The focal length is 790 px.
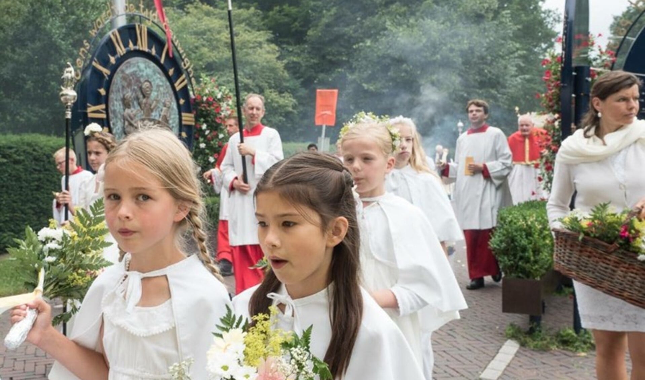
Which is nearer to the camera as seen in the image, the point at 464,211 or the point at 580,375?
the point at 580,375

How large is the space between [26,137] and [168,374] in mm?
12612

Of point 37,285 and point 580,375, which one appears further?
point 580,375

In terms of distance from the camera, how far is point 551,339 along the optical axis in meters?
7.04

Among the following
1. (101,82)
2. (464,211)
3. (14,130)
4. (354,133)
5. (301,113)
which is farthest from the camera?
(301,113)

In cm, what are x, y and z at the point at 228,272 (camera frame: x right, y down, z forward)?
(-129, 114, 1095)

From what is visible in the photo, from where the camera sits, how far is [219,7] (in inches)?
1321

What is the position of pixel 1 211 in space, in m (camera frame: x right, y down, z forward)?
(-5.39, 0.36, 13.32)

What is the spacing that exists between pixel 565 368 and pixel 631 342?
186cm

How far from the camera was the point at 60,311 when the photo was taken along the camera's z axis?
7.52 m

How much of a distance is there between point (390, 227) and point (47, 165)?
11830 mm

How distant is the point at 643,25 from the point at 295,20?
3045 cm

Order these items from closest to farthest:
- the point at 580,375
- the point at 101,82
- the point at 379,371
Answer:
1. the point at 379,371
2. the point at 580,375
3. the point at 101,82

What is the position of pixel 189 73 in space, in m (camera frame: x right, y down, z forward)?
(-1.72, -1.50, 10.27)

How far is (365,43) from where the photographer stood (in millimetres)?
36781

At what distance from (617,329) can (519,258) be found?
9.22 ft

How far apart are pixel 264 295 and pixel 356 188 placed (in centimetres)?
131

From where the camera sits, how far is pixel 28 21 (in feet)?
64.8

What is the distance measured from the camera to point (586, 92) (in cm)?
701

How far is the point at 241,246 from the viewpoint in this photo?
28.6ft

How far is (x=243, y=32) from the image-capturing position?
33.3 metres

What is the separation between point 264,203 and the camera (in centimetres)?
239

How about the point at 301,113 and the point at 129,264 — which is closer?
the point at 129,264
